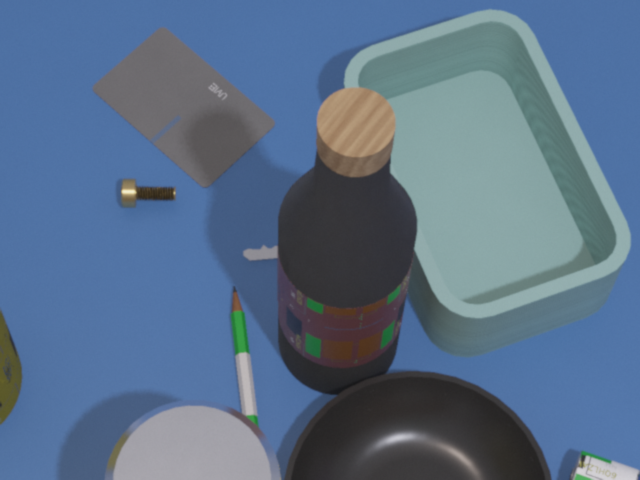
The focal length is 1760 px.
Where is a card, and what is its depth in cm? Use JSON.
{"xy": [184, 107], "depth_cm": 92.9}
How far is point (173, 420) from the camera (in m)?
0.74
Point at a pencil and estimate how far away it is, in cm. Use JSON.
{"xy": [243, 360], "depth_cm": 86.6}
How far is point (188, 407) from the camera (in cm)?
74.7
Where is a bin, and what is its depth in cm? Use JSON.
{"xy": [494, 184], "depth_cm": 91.2}
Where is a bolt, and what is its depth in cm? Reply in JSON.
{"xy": [143, 193], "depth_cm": 89.8}
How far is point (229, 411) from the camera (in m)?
0.75
